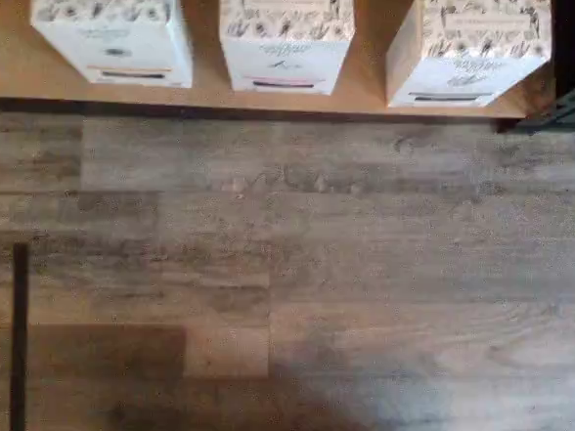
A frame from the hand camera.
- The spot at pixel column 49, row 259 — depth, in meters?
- 0.768 meters
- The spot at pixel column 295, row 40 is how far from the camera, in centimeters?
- 54.2 centimeters
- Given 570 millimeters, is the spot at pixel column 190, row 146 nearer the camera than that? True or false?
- false
